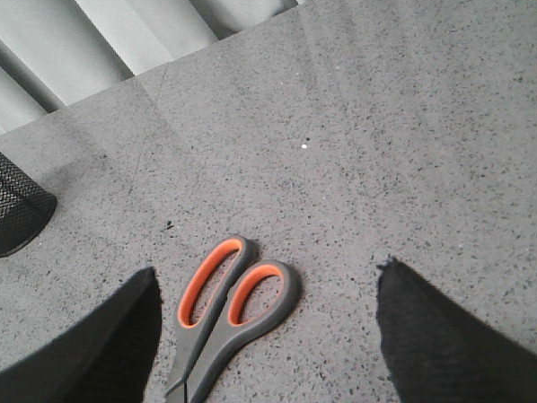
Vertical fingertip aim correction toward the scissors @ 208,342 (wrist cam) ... down
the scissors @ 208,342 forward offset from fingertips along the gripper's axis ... 4.4 inches
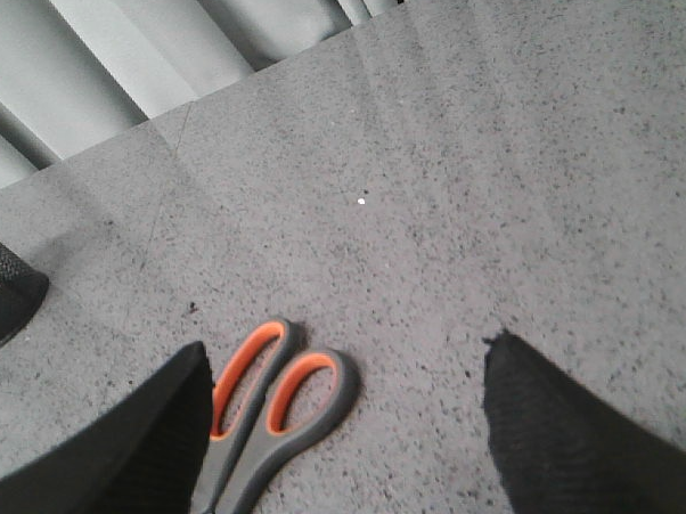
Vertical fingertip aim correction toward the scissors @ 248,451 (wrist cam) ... down
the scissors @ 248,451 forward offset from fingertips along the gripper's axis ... 4.2 inches
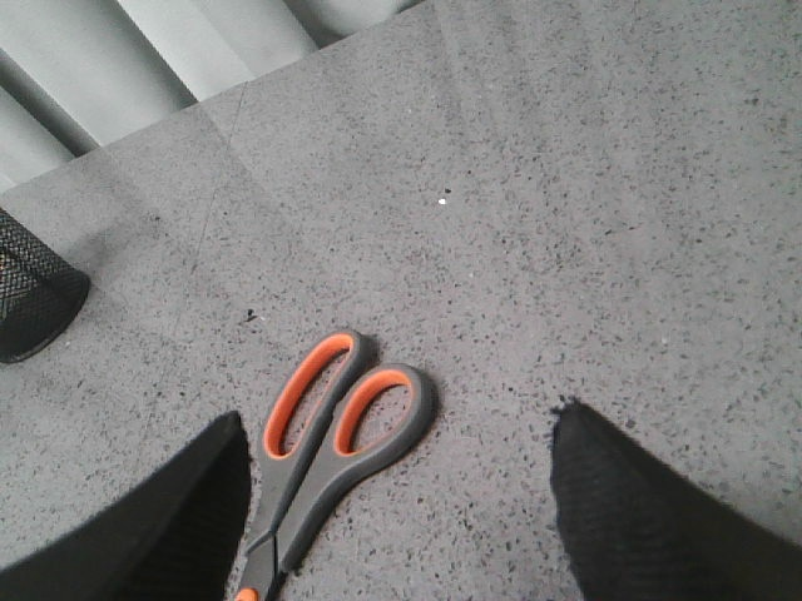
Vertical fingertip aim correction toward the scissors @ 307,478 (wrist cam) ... down
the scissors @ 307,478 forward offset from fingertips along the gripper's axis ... 4.5 inches
